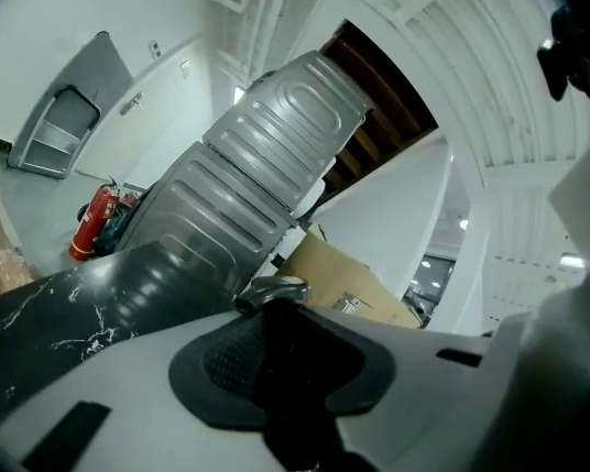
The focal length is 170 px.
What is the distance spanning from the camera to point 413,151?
147.5cm

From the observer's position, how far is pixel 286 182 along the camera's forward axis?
0.645 m

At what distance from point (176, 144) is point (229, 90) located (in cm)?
136.3

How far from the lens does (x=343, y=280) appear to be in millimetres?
553

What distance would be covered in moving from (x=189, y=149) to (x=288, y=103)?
461 millimetres

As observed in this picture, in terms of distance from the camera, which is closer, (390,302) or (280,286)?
(280,286)

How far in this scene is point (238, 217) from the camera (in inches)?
23.22

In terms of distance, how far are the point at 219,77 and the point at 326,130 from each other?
8.720 feet

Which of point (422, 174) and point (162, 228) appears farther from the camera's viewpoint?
point (422, 174)

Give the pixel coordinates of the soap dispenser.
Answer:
(301,403)

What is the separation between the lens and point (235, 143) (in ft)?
1.799

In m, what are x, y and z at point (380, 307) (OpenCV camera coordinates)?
(0.303, 0.253, 0.538)

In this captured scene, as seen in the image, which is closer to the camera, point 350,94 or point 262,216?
point 262,216

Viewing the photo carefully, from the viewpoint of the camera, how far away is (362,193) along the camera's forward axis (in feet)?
6.330

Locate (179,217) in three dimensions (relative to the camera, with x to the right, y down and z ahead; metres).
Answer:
(-0.411, -0.065, 0.510)

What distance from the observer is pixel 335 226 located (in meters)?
1.989

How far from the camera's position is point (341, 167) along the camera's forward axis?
188.0 centimetres

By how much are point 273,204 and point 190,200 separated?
311mm
